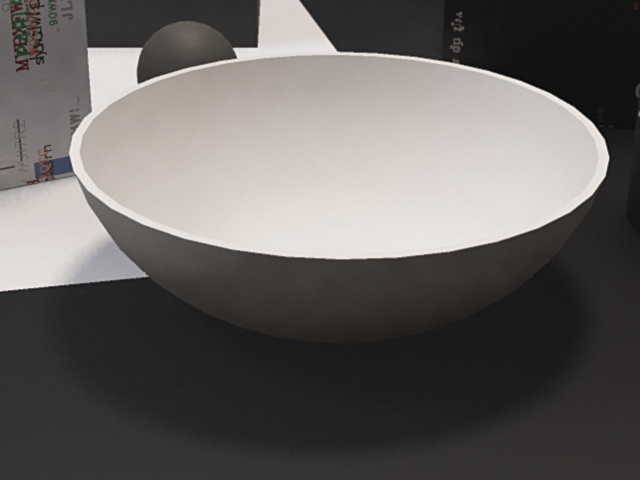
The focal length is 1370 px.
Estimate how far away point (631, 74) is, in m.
0.563
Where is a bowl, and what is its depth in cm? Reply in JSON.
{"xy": [338, 189], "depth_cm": 49.1}
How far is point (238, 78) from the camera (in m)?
0.491
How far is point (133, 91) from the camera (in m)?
0.462
